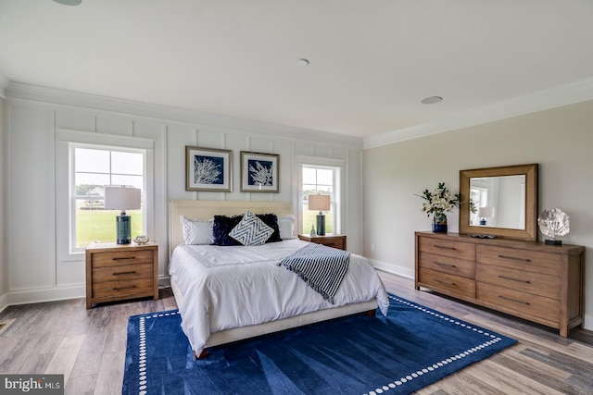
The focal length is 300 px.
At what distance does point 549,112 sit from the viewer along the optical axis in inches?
133

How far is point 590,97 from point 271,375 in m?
4.06

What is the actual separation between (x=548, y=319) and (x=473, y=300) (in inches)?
28.7

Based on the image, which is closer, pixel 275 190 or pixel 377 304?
pixel 377 304

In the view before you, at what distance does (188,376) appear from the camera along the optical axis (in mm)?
2090

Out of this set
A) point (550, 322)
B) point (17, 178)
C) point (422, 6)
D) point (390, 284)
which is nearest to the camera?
point (422, 6)

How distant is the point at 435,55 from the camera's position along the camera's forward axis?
102 inches

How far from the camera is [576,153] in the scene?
3168 millimetres

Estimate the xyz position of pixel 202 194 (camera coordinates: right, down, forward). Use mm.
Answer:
(-1418, -42, 4488)

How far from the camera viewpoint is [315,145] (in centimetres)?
549

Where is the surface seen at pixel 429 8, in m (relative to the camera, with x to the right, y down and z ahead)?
(0.88, -1.25, 1.97)

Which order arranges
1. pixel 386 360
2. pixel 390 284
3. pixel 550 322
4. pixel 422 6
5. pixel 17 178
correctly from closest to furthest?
pixel 422 6 → pixel 386 360 → pixel 550 322 → pixel 17 178 → pixel 390 284

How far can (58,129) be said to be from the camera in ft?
11.9

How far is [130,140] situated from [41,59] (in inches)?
51.8

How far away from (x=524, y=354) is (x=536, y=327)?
0.80 metres

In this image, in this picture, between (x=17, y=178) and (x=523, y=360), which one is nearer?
(x=523, y=360)

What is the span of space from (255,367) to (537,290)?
2.86 meters

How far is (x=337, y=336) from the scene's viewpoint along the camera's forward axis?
2.74 metres

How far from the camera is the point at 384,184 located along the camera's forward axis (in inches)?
218

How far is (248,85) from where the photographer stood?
10.9 ft

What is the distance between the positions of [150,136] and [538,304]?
196 inches

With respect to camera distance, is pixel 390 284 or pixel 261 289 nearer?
pixel 261 289

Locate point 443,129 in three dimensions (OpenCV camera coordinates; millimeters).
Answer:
(2228, -1026, 4516)
